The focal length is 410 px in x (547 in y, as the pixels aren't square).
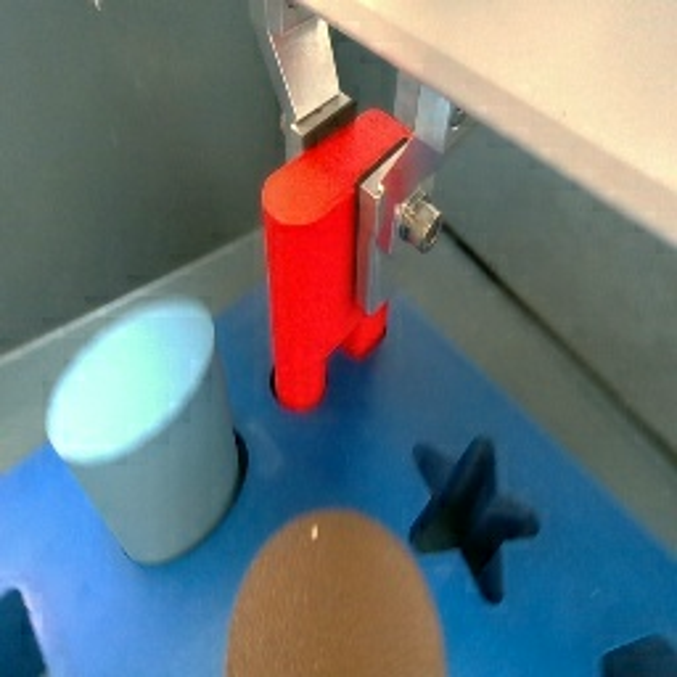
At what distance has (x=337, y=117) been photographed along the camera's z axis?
0.436 feet

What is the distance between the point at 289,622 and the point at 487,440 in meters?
0.105

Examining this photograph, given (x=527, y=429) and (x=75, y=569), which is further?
(x=527, y=429)

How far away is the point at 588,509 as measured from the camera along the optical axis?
14.5 cm

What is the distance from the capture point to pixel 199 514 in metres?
0.126

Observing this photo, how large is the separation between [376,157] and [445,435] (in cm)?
8.2

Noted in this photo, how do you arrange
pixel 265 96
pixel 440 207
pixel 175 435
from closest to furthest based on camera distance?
pixel 175 435
pixel 265 96
pixel 440 207

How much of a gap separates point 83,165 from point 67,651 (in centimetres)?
17.4

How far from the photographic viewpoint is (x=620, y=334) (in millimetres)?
228

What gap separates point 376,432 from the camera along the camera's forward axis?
0.156 metres

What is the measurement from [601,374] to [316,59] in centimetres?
20.6

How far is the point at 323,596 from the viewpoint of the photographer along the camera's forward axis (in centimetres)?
8.0

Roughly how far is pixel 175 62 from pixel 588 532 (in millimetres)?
249

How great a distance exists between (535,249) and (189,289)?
0.711ft

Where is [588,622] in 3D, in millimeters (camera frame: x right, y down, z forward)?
(80, 66, 127)

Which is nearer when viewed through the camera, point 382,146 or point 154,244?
point 382,146

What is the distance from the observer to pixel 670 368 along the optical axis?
21.4cm

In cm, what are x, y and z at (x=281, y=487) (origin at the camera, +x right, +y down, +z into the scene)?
(-1.7, 3.9, 14.3)

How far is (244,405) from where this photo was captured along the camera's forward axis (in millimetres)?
159

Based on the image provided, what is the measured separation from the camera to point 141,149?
225mm

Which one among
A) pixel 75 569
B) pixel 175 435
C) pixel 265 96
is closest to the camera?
pixel 175 435

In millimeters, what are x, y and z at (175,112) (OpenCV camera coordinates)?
(-86, -95, 229)
